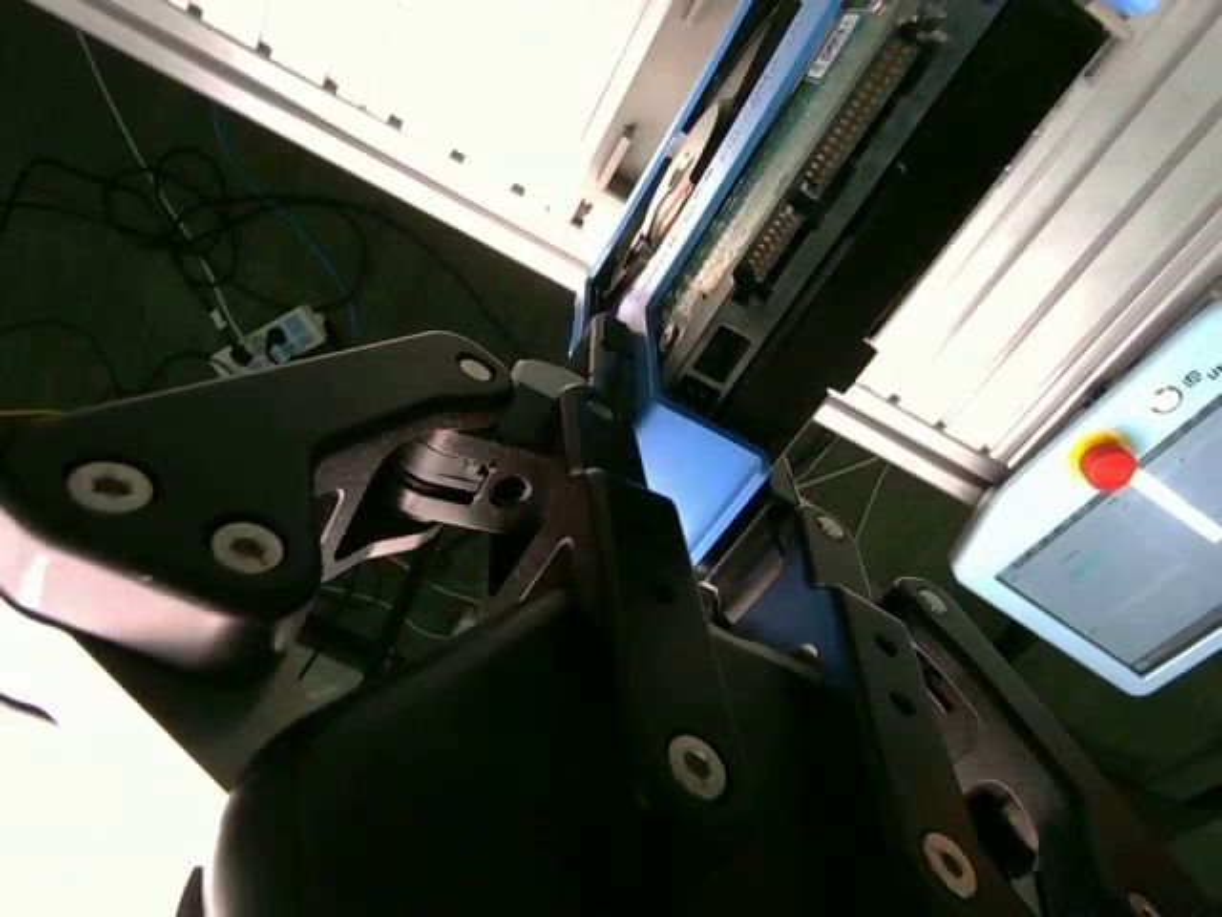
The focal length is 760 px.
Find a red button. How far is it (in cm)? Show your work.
Pixel: (1110, 467)
Edge pixels: (1089, 447), (1126, 483)
Size in pixels = √((1126 − 1089)² + (483 − 447)²) = 52 px
Real size ≈ 3.1 cm
Distance = focal length × real size ÷ size in pixels = 760 × 3.1 ÷ 52 = 45.3 cm
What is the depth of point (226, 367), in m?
1.417
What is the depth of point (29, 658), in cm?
6.6
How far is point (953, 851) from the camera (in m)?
0.073
